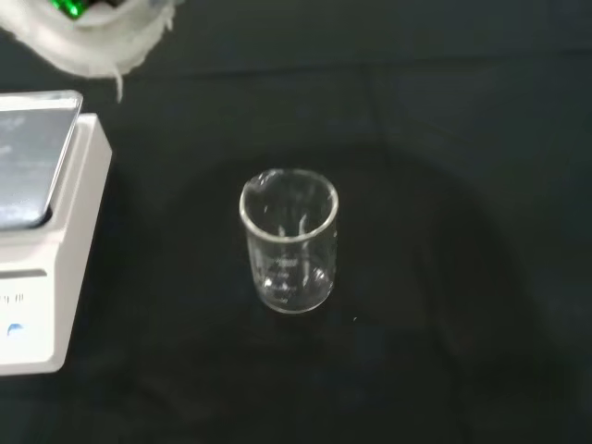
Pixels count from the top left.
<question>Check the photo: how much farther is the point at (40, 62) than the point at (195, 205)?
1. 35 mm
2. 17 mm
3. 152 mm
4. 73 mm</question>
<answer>3. 152 mm</answer>
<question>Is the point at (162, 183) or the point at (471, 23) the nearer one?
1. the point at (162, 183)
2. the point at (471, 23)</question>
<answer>1. the point at (162, 183)</answer>
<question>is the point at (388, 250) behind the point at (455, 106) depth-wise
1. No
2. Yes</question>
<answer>1. No</answer>
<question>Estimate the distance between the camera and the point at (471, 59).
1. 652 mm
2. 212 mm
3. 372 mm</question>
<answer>1. 652 mm</answer>
